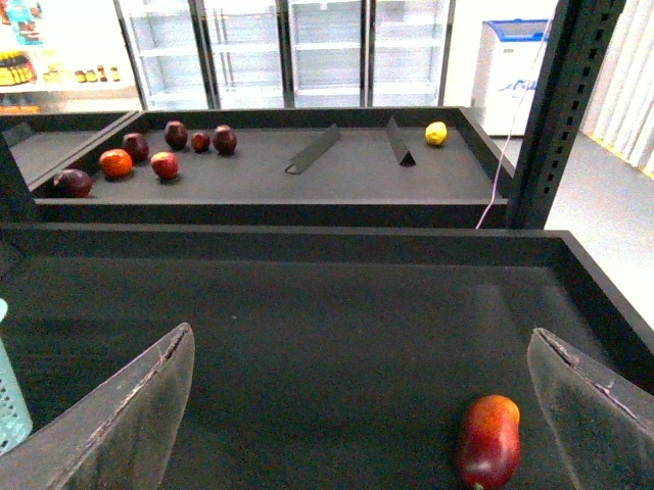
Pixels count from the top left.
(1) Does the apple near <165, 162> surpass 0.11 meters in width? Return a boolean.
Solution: False
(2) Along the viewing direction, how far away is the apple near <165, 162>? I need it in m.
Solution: Approximately 1.142 meters.
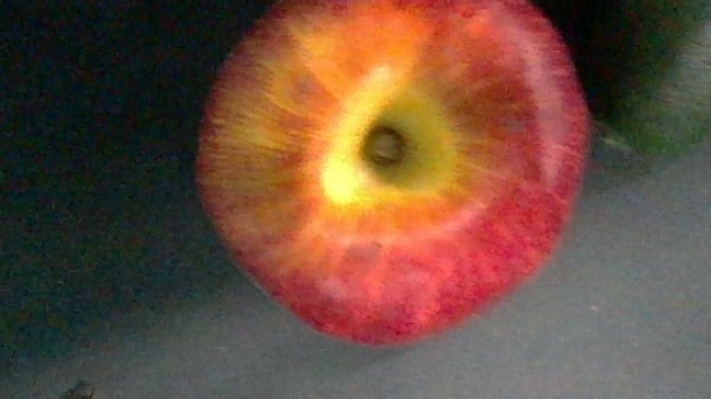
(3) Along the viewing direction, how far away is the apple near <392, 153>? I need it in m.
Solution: Approximately 0.130 meters.
